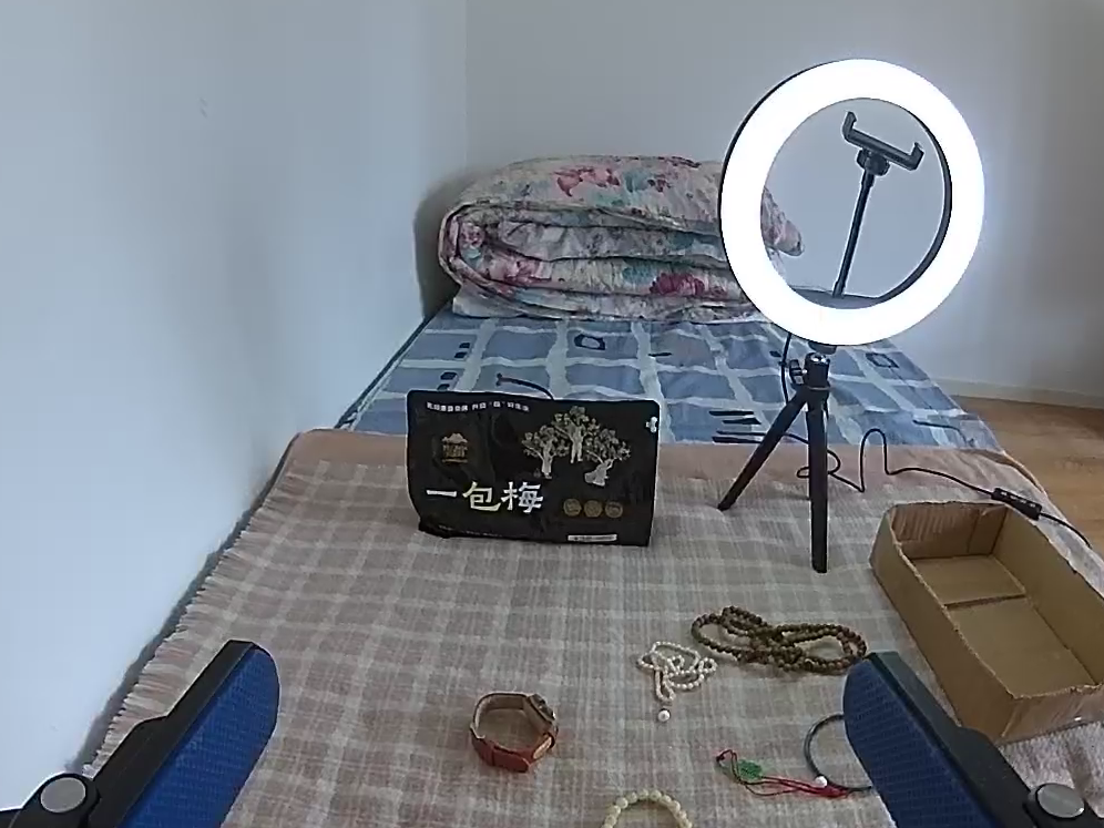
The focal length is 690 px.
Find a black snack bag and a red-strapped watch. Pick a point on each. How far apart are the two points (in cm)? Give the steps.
Black snack bag: at (499, 464), depth: about 64.0 cm
Red-strapped watch: at (511, 715), depth: about 46.6 cm
Difference across the image: about 17.9 cm
Depth difference = 64.0 - 46.6 = 17.4 cm
Straight-line distance = sqrt(difference across the image^2 + depth difference^2) = sqrt(17.9^2 + 17.4^2) = 25.0 cm
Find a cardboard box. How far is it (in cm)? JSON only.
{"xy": [1029, 650], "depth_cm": 48.3}
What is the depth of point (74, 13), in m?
0.317
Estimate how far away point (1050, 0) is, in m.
1.289
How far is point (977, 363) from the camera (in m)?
1.868
